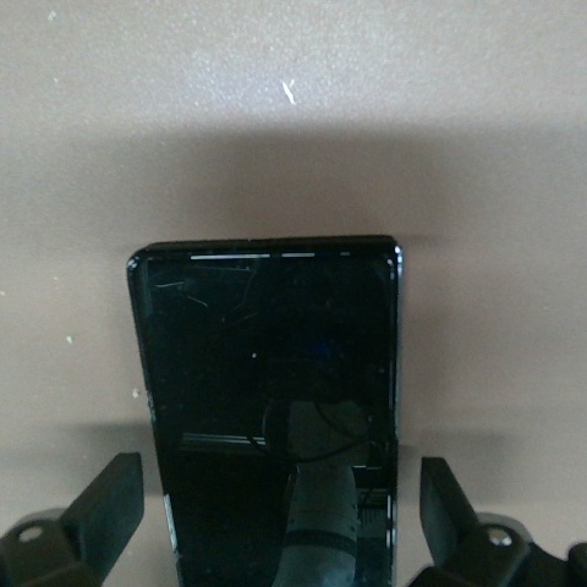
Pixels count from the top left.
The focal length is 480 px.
gripper tip distance to the phone at [269, 336]: 0.063m
